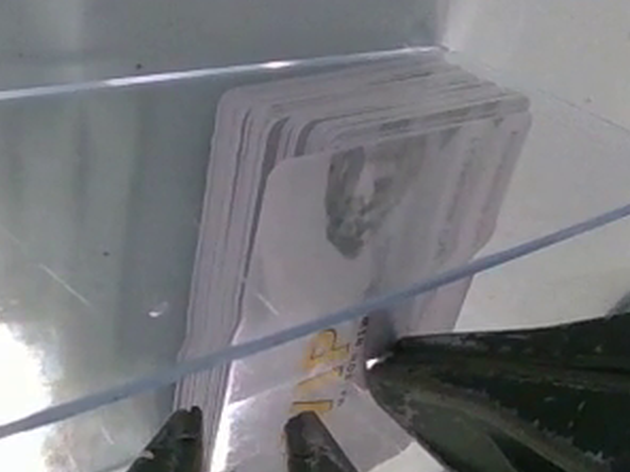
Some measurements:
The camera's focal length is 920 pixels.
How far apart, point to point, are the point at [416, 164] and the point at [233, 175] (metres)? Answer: Around 0.031 m.
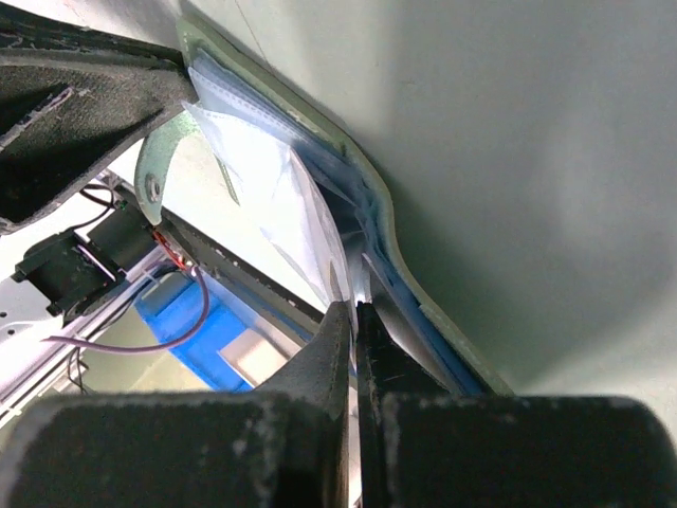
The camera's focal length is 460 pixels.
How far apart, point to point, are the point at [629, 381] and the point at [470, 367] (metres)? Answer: Around 0.035 m.
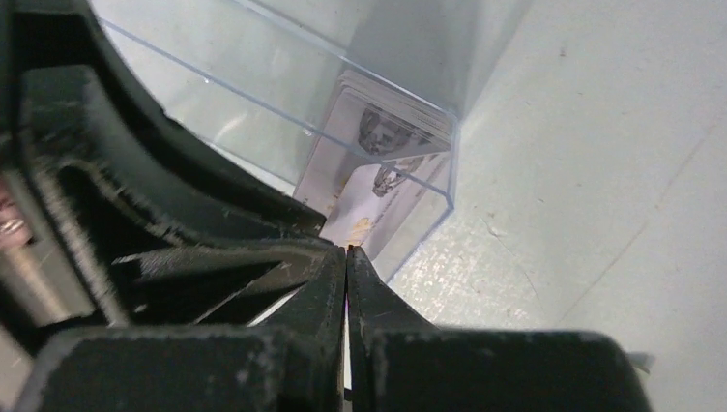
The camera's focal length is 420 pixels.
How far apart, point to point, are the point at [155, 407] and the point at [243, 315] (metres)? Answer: Around 0.121 m.
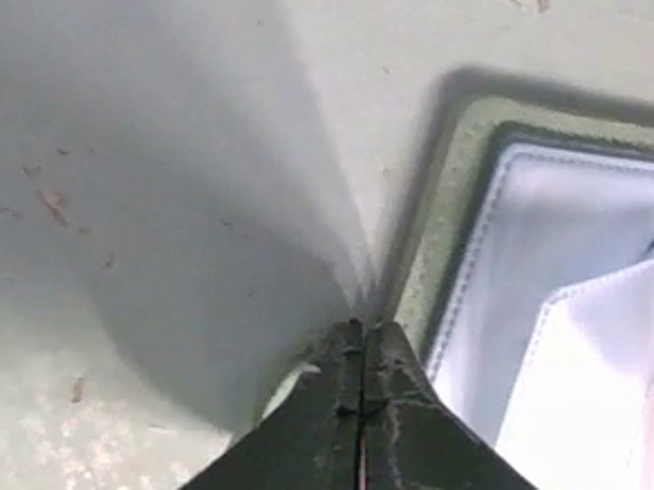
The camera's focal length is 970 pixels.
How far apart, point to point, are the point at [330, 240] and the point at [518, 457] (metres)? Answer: Around 0.063 m.
